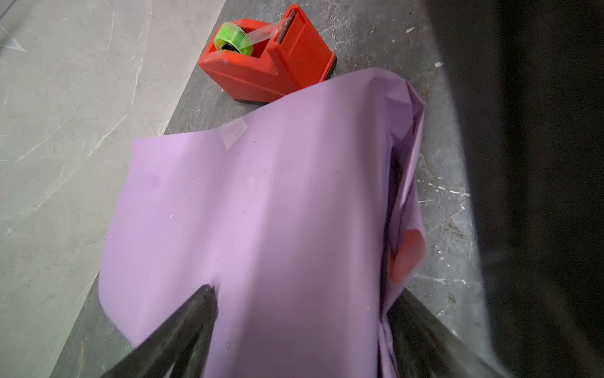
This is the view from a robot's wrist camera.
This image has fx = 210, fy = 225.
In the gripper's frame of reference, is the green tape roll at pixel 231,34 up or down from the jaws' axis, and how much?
0.115 metres up
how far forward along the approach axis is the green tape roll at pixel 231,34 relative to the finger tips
approx. 0.199 metres
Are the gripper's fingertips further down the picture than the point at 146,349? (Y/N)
N
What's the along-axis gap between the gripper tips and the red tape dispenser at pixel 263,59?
approx. 0.173 metres
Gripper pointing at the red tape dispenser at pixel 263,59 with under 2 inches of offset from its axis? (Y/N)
N
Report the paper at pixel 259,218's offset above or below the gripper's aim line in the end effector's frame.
0.030 metres up
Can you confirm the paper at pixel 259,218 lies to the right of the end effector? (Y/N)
N
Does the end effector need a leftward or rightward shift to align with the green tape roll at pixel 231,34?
left
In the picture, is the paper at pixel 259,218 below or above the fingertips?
above
